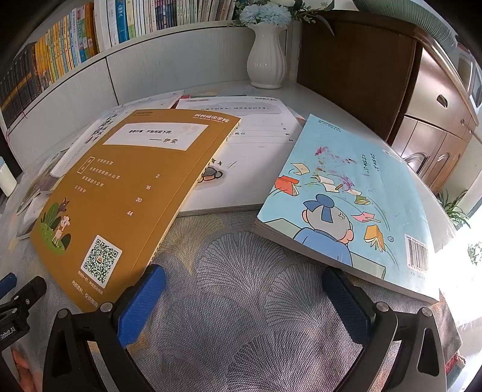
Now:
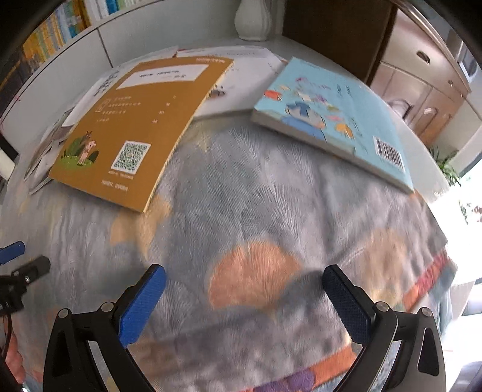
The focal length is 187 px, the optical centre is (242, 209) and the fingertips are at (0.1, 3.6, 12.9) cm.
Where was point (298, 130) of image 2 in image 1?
[319, 252]
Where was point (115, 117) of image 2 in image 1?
[91, 190]
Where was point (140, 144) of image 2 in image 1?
[110, 247]
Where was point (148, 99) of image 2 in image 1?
[130, 171]
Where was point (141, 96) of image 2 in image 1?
[123, 164]
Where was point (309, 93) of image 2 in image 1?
[333, 175]
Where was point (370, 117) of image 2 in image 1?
[401, 202]
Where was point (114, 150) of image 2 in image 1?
[85, 243]
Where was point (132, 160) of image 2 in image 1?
[101, 267]
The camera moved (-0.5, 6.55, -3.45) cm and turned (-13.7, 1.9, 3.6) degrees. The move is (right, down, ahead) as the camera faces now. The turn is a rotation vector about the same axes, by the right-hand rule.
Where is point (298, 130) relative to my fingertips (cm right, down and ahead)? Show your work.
Same point in image 1: (319, 252)
Lens distortion: too large to triangulate
Estimated depth ≈ 14.6 cm
Right of the camera ≈ 4.9 cm
Down from the camera ≈ -6.9 cm
From the fingertips = (right, down, depth) − fingertips = (4.9, -6.9, 14.6) − (0.1, 3.6, 12.9) = (4.8, -10.5, 1.7) cm
Between the fingers? no
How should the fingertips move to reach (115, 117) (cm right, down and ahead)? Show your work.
Same point in image 1: (91, 190)
Lens distortion: significant, but it mostly cancels in the depth
Corrected for the turn = (91, 190) rotated by (13.7, -1.9, -3.6) degrees = (70, 152)
Shift in x = 70 − 115 = -45 px
Pixels from centre = 70 − 242 = -172 px
Depth = (focal length × move right − pixels from centre × move ahead) ÷ shift = (187 × (-0.5) − (-172) × (-3.45)) ÷ (-45) = (-93.5 − 593.4) ÷ (-45) = -686.9 ÷ (-45) = 15.3 cm
Right of the camera ≈ -14.3 cm
Down from the camera ≈ -10.4 cm
From the fingertips = (right, down, depth) − fingertips = (-14.3, -10.4, 15.3) − (0.1, 3.6, 12.9) = (-14.4, -14.0, 2.4) cm
Between the fingers? no
